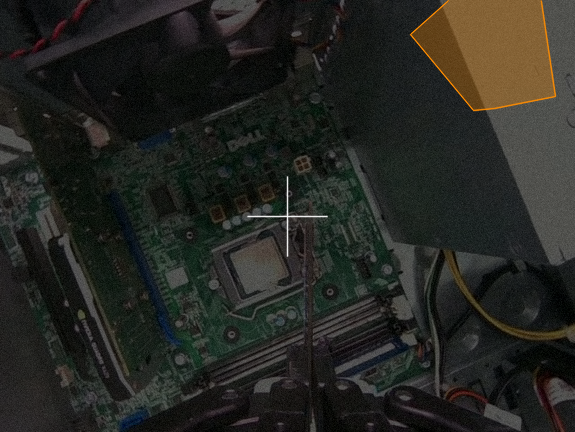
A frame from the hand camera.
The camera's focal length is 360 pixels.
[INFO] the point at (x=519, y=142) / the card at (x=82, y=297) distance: 19.8 centimeters
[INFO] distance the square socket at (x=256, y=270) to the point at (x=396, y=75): 14.7 centimeters
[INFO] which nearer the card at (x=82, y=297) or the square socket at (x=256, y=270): The card
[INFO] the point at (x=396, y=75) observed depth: 16.0 centimeters
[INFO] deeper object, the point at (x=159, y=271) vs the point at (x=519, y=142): The point at (x=159, y=271)
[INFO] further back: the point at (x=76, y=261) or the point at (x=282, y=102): The point at (x=282, y=102)
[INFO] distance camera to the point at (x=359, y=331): 24.8 centimeters
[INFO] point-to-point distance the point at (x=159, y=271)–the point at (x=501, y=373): 26.0 centimeters
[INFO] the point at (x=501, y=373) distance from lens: 26.0 centimeters
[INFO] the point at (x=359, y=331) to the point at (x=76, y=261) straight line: 18.0 centimeters
